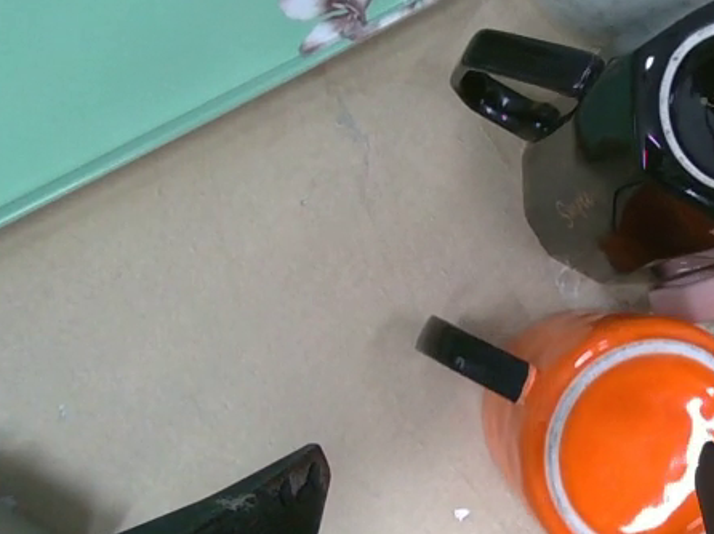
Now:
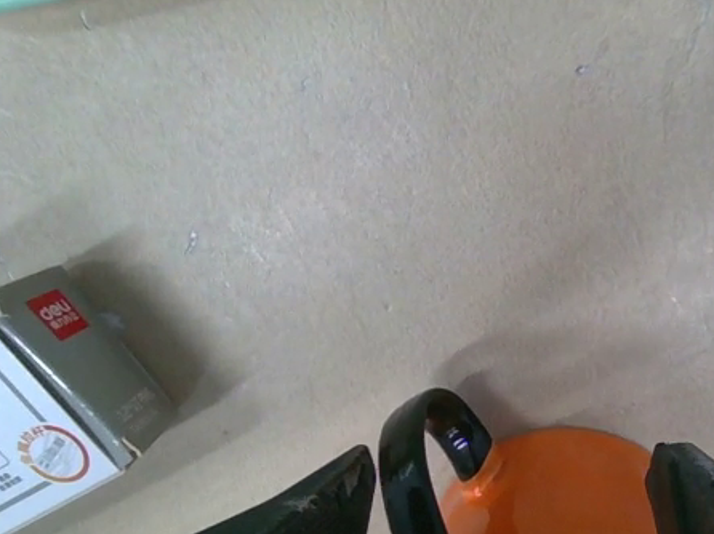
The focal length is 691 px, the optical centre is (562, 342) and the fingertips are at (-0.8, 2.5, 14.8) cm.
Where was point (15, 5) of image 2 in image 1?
out of view
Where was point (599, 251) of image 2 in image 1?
[362, 311]
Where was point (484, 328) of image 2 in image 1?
[303, 395]
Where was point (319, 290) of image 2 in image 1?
[171, 412]
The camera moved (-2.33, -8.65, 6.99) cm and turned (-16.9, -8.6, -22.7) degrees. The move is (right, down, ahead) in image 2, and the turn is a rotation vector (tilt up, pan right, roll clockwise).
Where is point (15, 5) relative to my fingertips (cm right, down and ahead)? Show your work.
Same point in image 1: out of view, so can't triangulate
Estimated depth ≈ 15.3 cm
Right of the camera ≈ -12.3 cm
Down from the camera ≈ -7.6 cm
Offset = (right, down, depth) - fingertips = (-12.3, -7.6, 15.3) - (-0.8, 2.5, 14.8) = (-11.5, -10.1, 0.5) cm
Is that point where the fingertips would close? no
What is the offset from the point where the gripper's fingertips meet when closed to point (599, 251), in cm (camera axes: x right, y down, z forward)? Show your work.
Same point in image 1: (362, 311)
Lens distortion: small
With the camera's turn undone = (362, 311) rotated by (16.9, 8.6, 22.7) degrees = (528, 47)
Shift in y = 47 - 251 = -204 px
Pixels from centre = 47 - 342 = -295 px
Depth = (focal length · move down - pixels from centre · move ahead) / shift = (691 · (-8.65) - (-295) · 6.99) / (-204) = (-5977.15 - (-2062.05)) / (-204) = -3915.1 / (-204) = 19.2 cm
Right of the camera = (x - centre x) · depth / focal length = (599 - 562) · 19.2 / 691 = 1.0 cm
Down from the camera = (y - centre y) · depth / focal length = (251 - 342) · 19.2 / 691 = -2.5 cm
Offset = (right, down, depth) - fingertips = (1.0, -2.5, 19.2) - (-0.8, 2.5, 14.8) = (1.8, -5.0, 4.4) cm
Is that point where the fingertips would close? no
